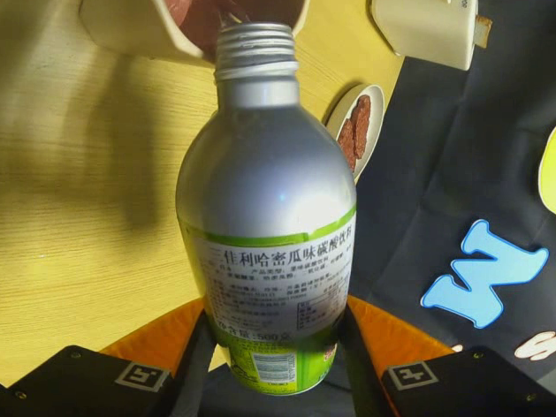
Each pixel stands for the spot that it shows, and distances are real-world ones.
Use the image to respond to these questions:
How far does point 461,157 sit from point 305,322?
661 millimetres

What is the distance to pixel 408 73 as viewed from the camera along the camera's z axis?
59.6 centimetres

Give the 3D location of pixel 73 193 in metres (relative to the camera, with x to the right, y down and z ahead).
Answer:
(-0.159, -0.009, 0.186)

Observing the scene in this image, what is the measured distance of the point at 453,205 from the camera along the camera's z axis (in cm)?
60.5

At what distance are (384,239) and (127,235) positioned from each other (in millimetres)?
623

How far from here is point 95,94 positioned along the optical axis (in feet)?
0.53

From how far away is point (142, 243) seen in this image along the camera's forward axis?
0.26 meters

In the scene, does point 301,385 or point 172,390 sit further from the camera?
point 301,385

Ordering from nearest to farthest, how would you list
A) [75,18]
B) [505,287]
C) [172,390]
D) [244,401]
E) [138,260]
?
[172,390]
[75,18]
[138,260]
[505,287]
[244,401]

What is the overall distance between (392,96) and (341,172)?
0.68m

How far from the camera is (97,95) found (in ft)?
0.53

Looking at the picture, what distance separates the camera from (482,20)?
0.860ft

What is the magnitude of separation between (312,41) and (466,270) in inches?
26.79

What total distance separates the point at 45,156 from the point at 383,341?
0.769 ft

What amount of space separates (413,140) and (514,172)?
27.9cm

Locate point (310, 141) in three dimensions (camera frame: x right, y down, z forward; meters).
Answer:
(0.010, -0.022, 0.083)

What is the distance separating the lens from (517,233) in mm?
527

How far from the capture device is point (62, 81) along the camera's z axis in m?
0.14

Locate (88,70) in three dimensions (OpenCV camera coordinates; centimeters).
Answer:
(-13.2, -10.5, 14.5)

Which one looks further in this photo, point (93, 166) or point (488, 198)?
point (488, 198)

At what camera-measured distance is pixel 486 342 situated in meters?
0.59

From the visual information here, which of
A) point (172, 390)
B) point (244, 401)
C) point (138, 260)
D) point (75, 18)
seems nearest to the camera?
point (172, 390)

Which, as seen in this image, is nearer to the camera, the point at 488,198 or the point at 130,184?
the point at 130,184
